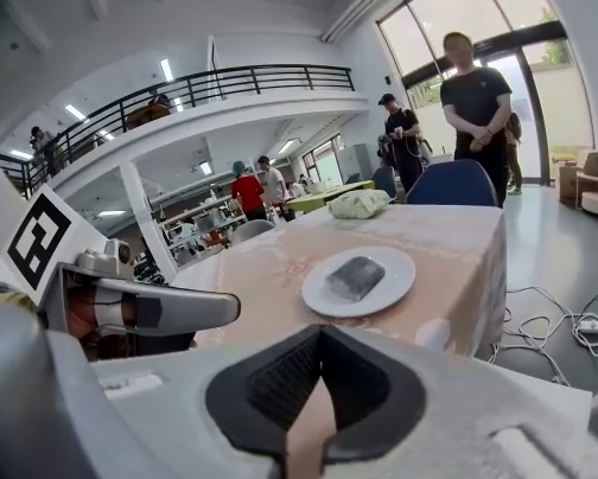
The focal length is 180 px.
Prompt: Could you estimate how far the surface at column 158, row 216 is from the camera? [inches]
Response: 139.7

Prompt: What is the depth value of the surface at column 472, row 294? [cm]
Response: 14.8

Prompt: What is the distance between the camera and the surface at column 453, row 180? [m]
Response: 0.592

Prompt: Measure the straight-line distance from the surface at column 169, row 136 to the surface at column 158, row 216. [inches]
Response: 75.1

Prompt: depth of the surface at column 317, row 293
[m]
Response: 0.224

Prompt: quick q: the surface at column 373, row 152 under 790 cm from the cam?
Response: yes

